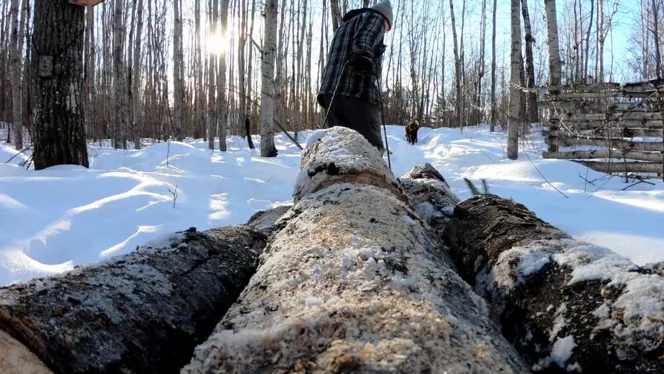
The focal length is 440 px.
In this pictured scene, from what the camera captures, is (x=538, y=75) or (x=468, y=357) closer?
(x=468, y=357)

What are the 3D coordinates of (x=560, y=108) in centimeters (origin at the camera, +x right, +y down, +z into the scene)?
(410, -140, 777)

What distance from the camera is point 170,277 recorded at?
1.23m

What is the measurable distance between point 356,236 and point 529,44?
13.8 meters

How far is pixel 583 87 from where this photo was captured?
24.7 ft

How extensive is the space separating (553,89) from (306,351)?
8226 mm

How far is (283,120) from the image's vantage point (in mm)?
17817

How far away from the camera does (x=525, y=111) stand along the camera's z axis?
16.1 m

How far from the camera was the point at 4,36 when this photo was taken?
52.4 feet

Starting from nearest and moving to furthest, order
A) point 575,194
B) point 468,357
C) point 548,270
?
point 468,357, point 548,270, point 575,194

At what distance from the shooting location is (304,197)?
1.86 meters

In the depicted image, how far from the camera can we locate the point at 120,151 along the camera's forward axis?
968 cm

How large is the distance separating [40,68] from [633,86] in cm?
797

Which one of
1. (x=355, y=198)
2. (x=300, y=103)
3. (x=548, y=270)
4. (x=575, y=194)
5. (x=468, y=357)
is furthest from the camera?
(x=300, y=103)

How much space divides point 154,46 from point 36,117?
16.0 metres

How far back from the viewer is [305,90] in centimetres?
2057

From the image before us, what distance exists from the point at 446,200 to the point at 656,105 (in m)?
5.48

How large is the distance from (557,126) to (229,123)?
18.4 m

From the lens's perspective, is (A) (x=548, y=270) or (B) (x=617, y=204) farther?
(B) (x=617, y=204)

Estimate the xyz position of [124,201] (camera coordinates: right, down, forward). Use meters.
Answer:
(-1.46, 0.10, 3.15)

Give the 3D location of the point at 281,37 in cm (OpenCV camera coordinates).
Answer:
(-195, -584, 1753)

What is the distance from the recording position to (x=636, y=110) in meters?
6.63

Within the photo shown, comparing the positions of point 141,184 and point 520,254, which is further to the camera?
point 141,184
